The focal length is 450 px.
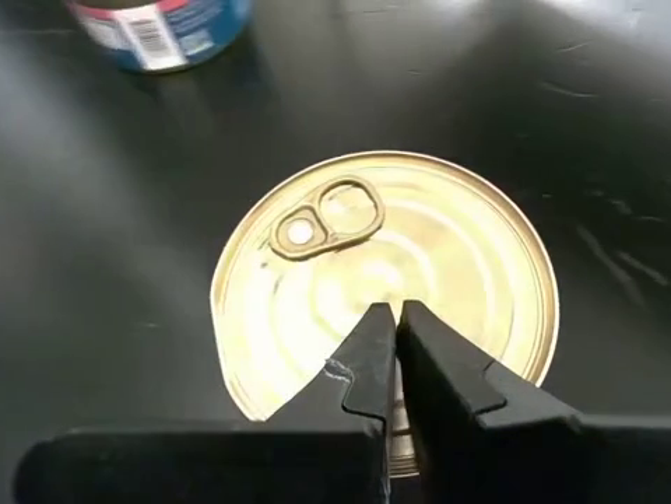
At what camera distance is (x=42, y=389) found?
0.160 meters

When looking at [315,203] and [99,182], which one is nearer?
[315,203]

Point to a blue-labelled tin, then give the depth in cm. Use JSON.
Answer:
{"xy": [162, 25], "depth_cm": 20.8}

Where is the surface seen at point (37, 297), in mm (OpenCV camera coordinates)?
(-113, 17, 179)

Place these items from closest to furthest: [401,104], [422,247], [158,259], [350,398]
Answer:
[350,398] → [422,247] → [158,259] → [401,104]

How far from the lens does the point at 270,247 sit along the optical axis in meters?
0.133

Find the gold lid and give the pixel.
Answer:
(385, 293)

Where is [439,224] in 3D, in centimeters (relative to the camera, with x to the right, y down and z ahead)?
(3.1, -0.8, 13.4)

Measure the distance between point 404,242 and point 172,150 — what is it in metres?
0.126

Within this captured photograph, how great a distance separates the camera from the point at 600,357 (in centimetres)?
13.9

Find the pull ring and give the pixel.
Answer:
(326,217)

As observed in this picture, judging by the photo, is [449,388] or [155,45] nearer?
[449,388]

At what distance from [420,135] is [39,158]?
0.568 feet

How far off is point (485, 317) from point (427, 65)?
0.137 m

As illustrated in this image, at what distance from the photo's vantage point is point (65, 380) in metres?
0.161

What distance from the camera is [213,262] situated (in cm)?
17.5

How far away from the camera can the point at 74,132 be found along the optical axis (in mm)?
221

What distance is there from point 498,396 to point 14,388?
0.168m

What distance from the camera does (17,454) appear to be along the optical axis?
0.494 feet

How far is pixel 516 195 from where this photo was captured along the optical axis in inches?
6.73
